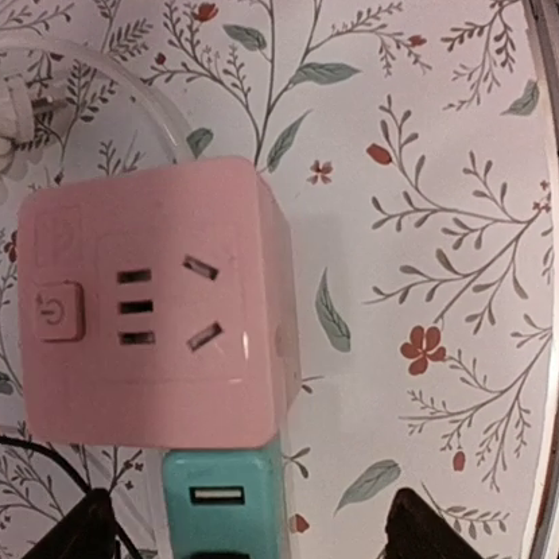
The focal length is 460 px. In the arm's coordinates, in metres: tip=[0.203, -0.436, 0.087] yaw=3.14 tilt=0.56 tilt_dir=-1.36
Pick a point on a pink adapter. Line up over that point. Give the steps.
Pink adapter: at (156, 311)
Going straight down, the gripper lands at: (252, 516)
Offset right in the picture: about -0.018 m
Offset up in the picture: about 0.046 m
Picture right, in the arm's axes = (cos(yaw), sin(yaw)) = (cos(3.14), sin(3.14)) = (-1.000, 0.002)
Picture up, in the arm's axes = (-sin(yaw), cos(yaw)) = (-0.002, -1.000)
Move = offset right * picture right + offset up * picture up = -0.018 * (-1.000, 0.002) + 0.046 * (-0.002, -1.000) = (0.018, -0.046) m
New position = tip + move = (0.203, -0.436) + (0.018, -0.046) = (0.221, -0.482) m
Distance to move = sqrt(0.018^2 + (-0.046)^2) = 0.049 m
Already lined up (within 0.02 m)? 0.049 >= 0.02, so no
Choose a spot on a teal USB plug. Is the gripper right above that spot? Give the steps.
Teal USB plug: at (222, 495)
Going straight down, the gripper lands at: (252, 516)
Offset right in the picture: about -0.006 m
Offset up in the picture: about 0.006 m
Picture right, in the arm's axes = (cos(yaw), sin(yaw)) = (cos(3.14), sin(3.14)) = (-1.000, 0.002)
Picture up, in the arm's axes = (-sin(yaw), cos(yaw)) = (-0.002, -1.000)
Move = offset right * picture right + offset up * picture up = -0.006 * (-1.000, 0.002) + 0.006 * (-0.002, -1.000) = (0.006, -0.006) m
New position = tip + move = (0.203, -0.436) + (0.006, -0.006) = (0.209, -0.442) m
Distance to move = sqrt(0.006^2 + (-0.006)^2) = 0.008 m
Lined up (within 0.02 m)? 0.008 < 0.02, so yes
